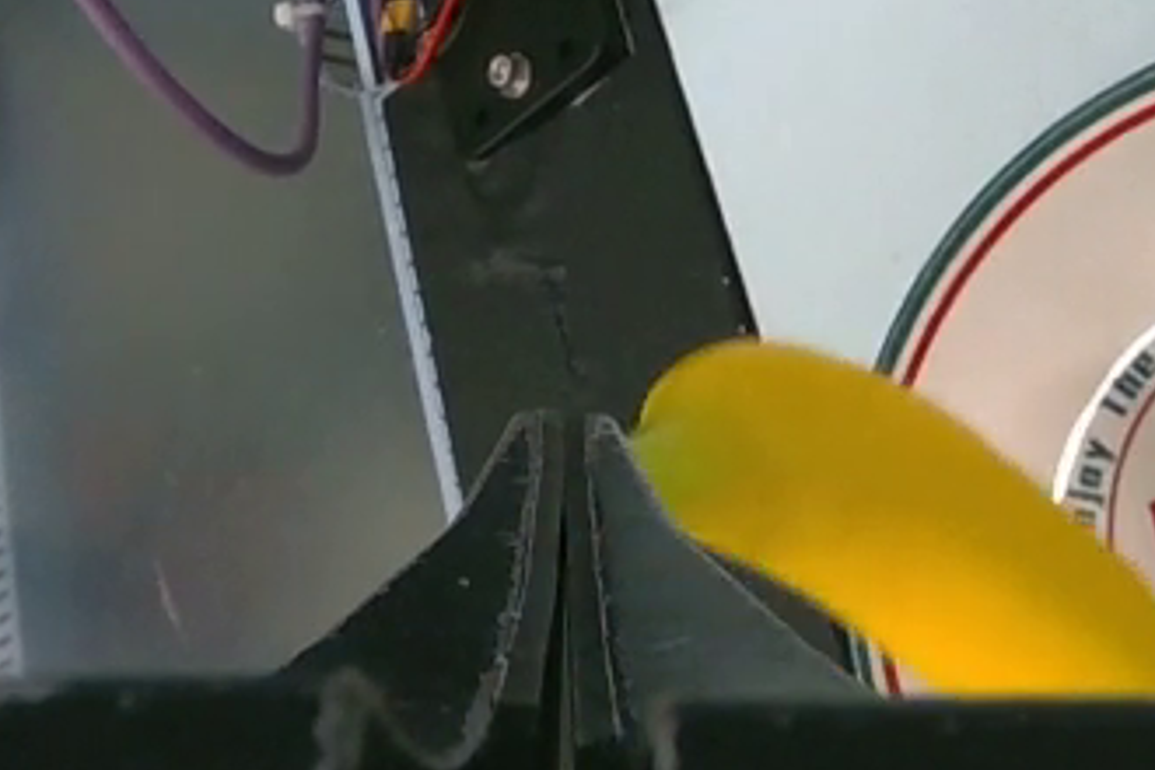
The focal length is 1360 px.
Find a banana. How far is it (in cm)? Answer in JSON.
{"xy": [810, 467], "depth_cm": 18.6}
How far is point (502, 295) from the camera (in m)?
0.415
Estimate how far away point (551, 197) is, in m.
0.404
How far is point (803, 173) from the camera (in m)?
0.341
